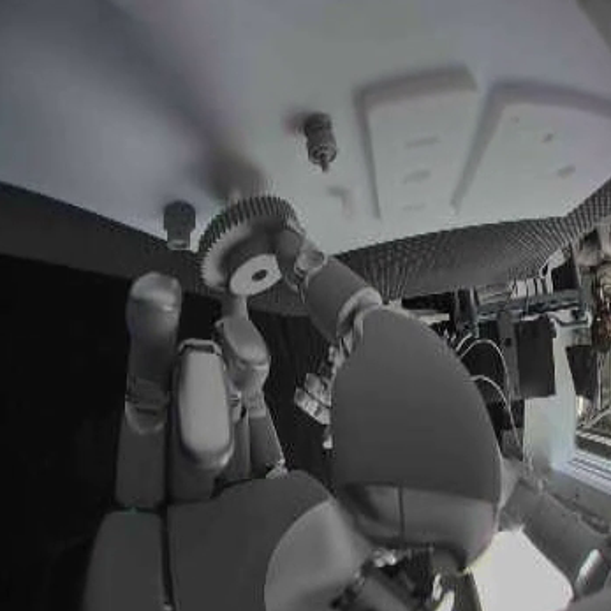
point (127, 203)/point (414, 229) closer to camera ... Point (127, 203).
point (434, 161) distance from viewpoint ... 122 mm.
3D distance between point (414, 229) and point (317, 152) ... 162 mm.
